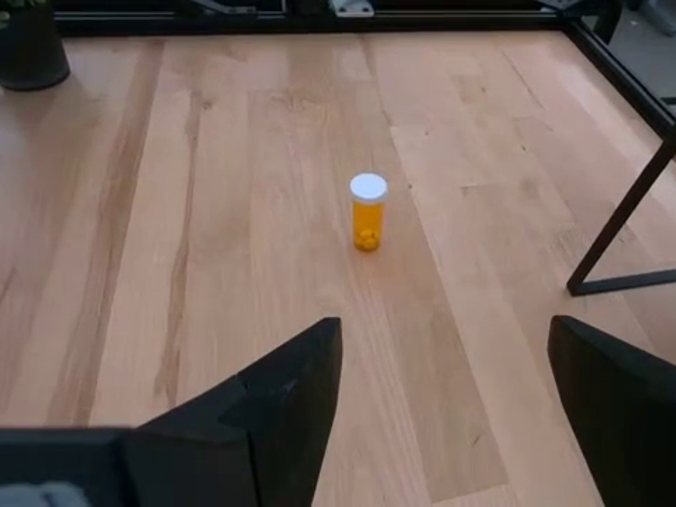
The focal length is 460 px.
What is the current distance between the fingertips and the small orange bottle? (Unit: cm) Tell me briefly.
About 22.7 centimeters from the small orange bottle.
